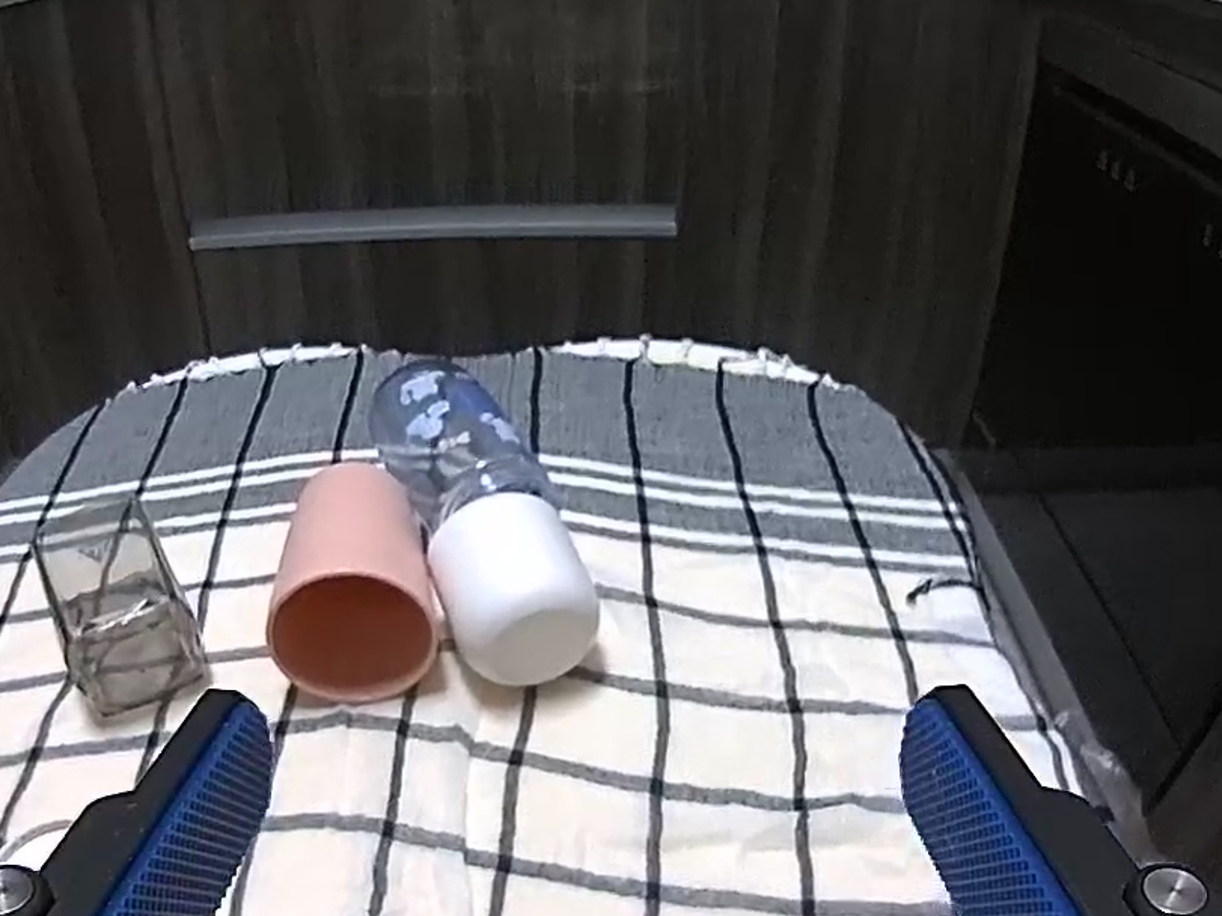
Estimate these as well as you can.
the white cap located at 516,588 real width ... 6.2 cm.
